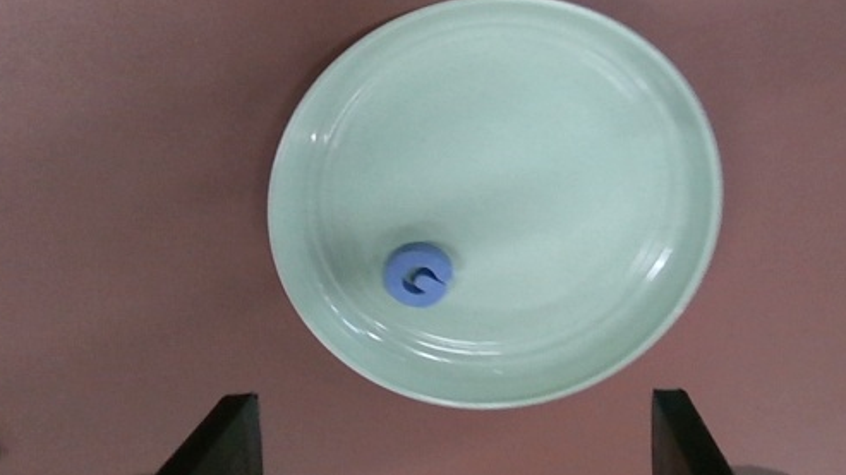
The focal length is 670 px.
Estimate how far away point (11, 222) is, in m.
0.297
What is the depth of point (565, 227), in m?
0.318
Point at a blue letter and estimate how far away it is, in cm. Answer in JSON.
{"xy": [417, 273], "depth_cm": 31.4}
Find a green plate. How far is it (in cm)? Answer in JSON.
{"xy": [513, 141], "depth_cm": 30.0}
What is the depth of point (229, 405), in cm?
14.3
